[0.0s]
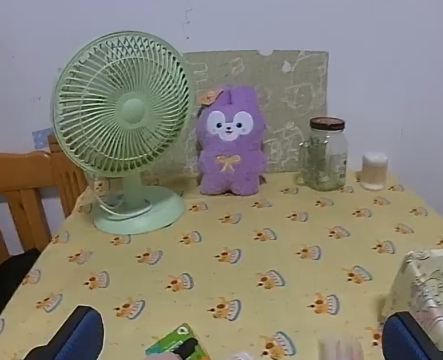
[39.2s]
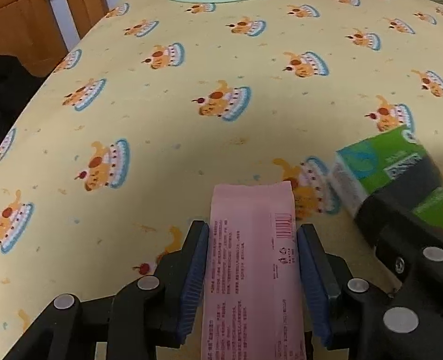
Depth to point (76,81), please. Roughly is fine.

Approximately 22cm.

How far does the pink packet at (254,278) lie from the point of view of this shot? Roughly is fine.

Roughly 11cm from the viewpoint.

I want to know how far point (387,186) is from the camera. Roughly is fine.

Somewhere near 11cm.

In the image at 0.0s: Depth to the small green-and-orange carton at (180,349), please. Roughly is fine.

29cm from the camera.

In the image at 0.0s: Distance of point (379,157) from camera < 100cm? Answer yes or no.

yes

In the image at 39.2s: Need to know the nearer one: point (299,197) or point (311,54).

Point (299,197).

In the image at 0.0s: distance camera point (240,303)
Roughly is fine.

Its depth is about 40cm.

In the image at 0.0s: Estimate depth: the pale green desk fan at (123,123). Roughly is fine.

Approximately 47cm.

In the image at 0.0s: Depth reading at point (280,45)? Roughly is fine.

Estimated at 71cm.

